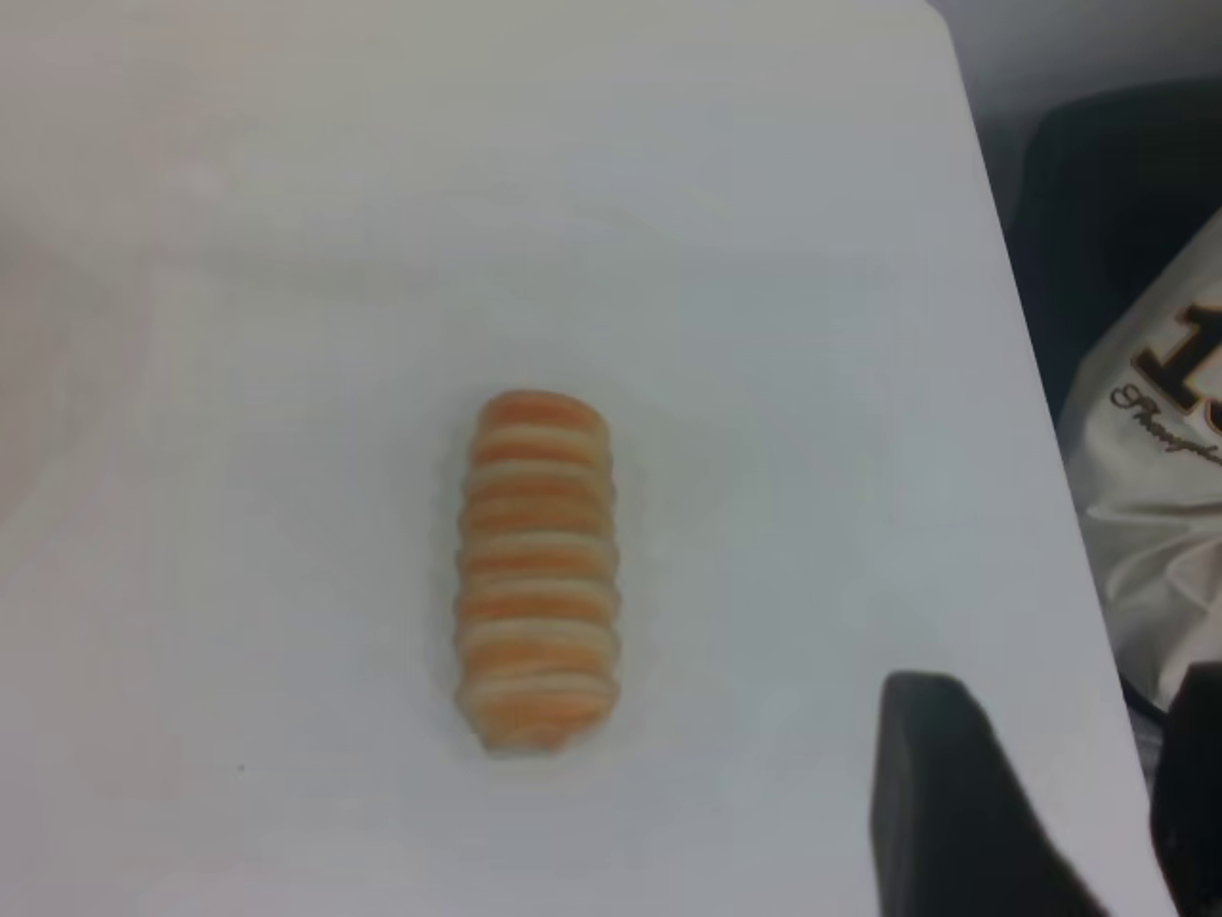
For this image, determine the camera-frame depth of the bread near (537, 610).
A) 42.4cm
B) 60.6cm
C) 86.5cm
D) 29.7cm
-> A
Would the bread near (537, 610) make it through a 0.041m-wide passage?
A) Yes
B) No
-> B
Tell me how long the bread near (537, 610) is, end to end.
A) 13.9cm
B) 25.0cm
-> A
